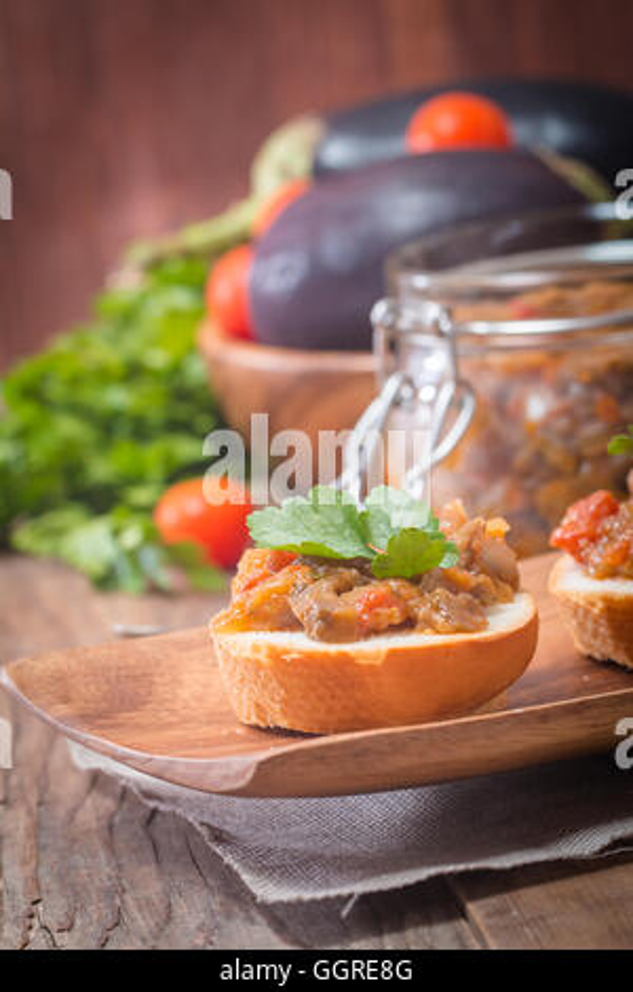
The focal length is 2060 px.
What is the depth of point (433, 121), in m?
0.844
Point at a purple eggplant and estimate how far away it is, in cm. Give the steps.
Pixel: (376, 222)
Endpoints: (254, 307), (532, 155)
Span in pixels = sqrt((532 - 254)^2 + (307 - 155)^2) = 317 px
Physical span: about 11.7 cm
Distance = focal length * physical span / span in pixels = 2060 * 11.7 / 317 = 76.0 cm
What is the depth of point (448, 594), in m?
0.523
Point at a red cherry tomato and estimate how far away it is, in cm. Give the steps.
Pixel: (458, 123)
Endpoints: (408, 127), (509, 123)
Span in pixels = sqrt((509 - 408)^2 + (127 - 123)^2) = 101 px
Physical span: about 4.1 cm
Distance = focal length * physical span / span in pixels = 2060 * 4.1 / 101 = 83.6 cm
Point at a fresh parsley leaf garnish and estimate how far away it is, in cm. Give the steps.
Pixel: (357, 530)
Endpoints: (250, 518), (456, 549)
Span in pixels = sqrt((456 - 250)^2 + (549 - 518)^2) = 208 px
Physical span: about 5.4 cm
Distance = focal length * physical span / span in pixels = 2060 * 5.4 / 208 = 53.5 cm
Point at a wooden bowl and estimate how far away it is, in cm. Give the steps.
Pixel: (285, 383)
Endpoints: (207, 368), (370, 399)
Span in pixels = sqrt((370 - 207)^2 + (399 - 368)^2) = 166 px
Physical span: about 6.0 cm
Distance = focal length * physical span / span in pixels = 2060 * 6.0 / 166 = 74.5 cm
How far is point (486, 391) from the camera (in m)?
0.627
